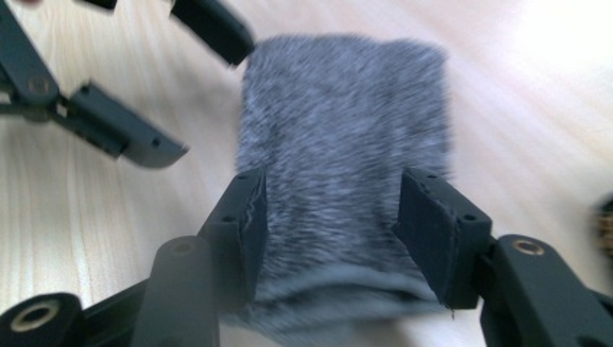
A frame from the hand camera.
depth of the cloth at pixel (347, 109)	16.3 cm
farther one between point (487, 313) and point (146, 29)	point (146, 29)
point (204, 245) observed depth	6.4 cm
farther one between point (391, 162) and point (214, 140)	point (214, 140)
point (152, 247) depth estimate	14.2 cm
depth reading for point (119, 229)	14.8 cm
